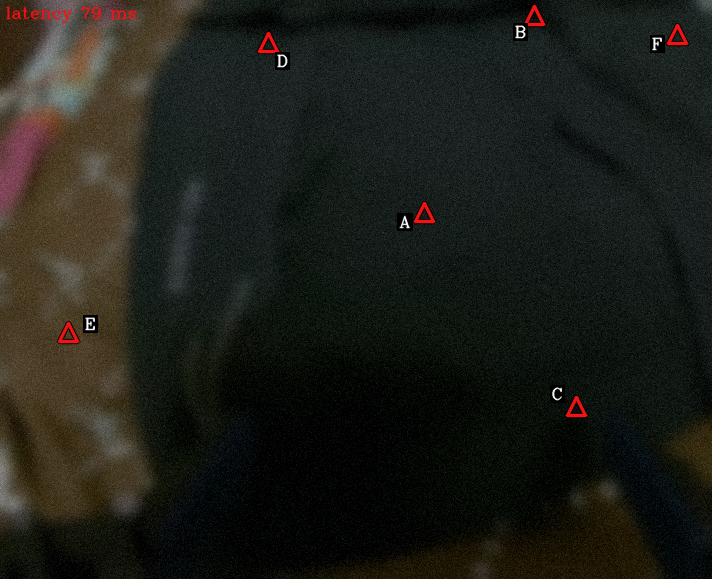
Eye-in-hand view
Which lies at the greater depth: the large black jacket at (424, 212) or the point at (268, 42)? It would be the point at (268, 42).
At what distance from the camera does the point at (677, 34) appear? The point at (677, 34) sits about 9.6 inches away.
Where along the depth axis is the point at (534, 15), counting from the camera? Depth: 10.7 inches.
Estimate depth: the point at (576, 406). Roughly 5.1 inches.
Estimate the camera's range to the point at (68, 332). Approximately 7.7 inches.
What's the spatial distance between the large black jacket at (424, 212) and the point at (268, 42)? It comes to 7.4 inches.
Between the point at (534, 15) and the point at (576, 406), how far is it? About 11.9 inches apart.
